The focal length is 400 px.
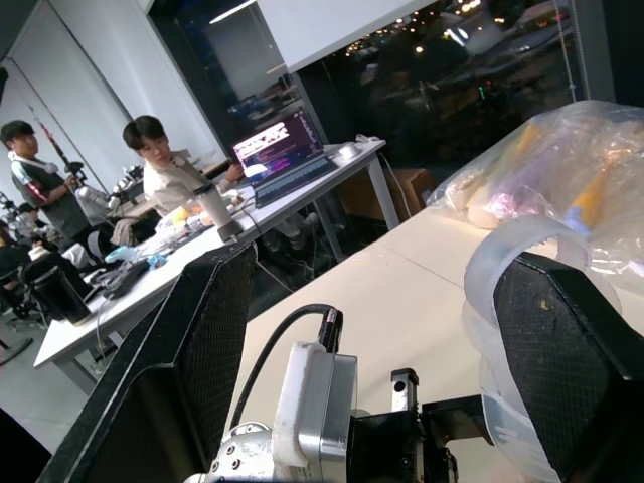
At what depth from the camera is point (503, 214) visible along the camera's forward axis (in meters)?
0.559

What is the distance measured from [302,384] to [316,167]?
55.88 inches

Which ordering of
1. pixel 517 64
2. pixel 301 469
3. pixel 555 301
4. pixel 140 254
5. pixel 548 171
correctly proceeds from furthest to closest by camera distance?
pixel 140 254
pixel 517 64
pixel 548 171
pixel 301 469
pixel 555 301

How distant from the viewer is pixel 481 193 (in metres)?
0.610

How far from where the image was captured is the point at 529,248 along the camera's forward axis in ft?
0.364

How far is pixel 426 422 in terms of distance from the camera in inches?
8.51

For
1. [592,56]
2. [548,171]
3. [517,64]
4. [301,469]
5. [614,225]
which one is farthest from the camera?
[517,64]

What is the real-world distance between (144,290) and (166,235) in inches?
14.76

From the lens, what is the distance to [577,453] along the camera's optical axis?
68 mm

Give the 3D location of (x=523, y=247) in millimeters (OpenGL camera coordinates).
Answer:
(52, -2, -105)

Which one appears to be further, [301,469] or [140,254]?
[140,254]

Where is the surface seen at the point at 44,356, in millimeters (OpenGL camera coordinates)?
(-844, -358, -1183)

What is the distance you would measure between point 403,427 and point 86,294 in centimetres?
150.7

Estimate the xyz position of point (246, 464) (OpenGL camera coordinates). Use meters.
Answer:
(-0.037, -0.108, -0.188)

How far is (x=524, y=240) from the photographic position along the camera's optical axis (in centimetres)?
10.5

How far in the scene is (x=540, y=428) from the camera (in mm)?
78

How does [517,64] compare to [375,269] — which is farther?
[517,64]

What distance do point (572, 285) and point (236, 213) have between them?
4.965 ft

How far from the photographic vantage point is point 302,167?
161.2cm

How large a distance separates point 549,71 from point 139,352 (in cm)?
121.8

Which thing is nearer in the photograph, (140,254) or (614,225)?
(614,225)

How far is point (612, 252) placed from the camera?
0.451 meters

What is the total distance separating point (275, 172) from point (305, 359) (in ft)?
5.141
